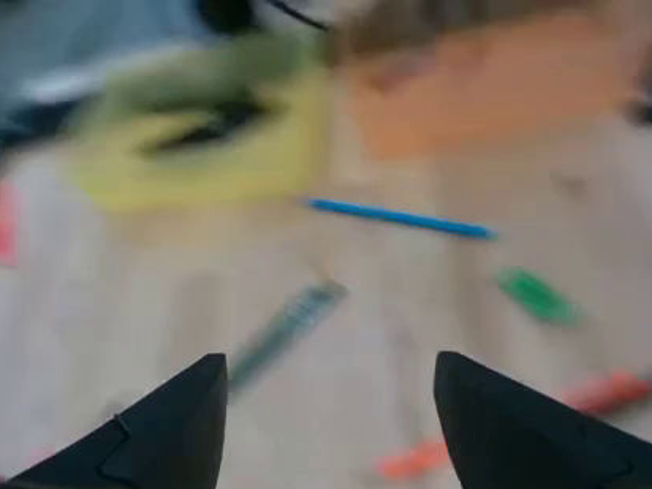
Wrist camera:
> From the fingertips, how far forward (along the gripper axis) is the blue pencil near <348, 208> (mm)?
342 mm.
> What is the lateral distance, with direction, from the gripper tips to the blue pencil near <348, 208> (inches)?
1.6 in to the right.
